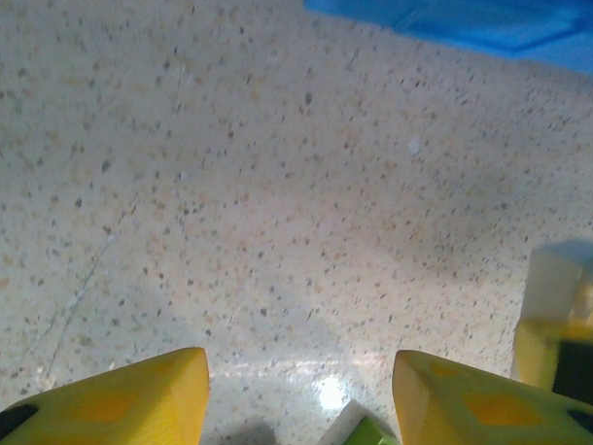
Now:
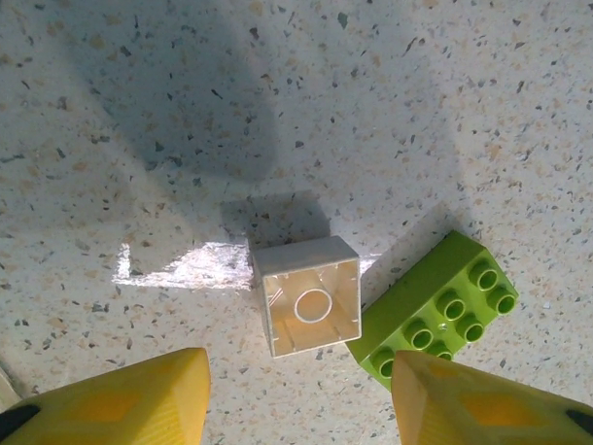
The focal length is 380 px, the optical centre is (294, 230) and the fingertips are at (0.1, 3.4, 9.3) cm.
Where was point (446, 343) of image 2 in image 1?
out of view
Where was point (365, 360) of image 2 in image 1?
out of view
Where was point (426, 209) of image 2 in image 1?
[342, 407]
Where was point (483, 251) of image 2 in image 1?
[383, 437]
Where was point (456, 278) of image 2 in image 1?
out of view
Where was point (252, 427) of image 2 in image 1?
out of view
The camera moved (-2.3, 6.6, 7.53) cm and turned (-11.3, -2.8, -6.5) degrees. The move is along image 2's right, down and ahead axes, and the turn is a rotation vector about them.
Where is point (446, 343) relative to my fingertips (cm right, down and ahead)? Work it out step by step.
Match in image 1: out of view, so can't triangulate
Depth by eye ≈ 14.6 cm
Right of the camera = (x - centre x) * depth / focal length = (446 - 294) * 14.6 / 380 = 5.8 cm
Down from the camera = (y - centre y) * depth / focal length = (343 - 230) * 14.6 / 380 = 4.3 cm
From the fingertips = (right, down, depth) - fingertips = (5.8, 4.3, 14.6) - (0.1, 3.4, 9.3) = (5.7, 0.9, 5.3) cm
Would the fingertips close on that exact spot? no
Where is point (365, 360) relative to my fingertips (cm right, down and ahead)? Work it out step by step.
Match in image 1: out of view, so can't triangulate
Depth by eye ≈ 14.0 cm
Right of the camera = (x - centre x) * depth / focal length = (365 - 294) * 14.0 / 380 = 2.6 cm
Down from the camera = (y - centre y) * depth / focal length = (360 - 230) * 14.0 / 380 = 4.8 cm
From the fingertips = (right, down, depth) - fingertips = (2.6, 4.8, 14.0) - (0.1, 3.4, 9.3) = (2.5, 1.4, 4.7) cm
Would the fingertips close on that exact spot? no
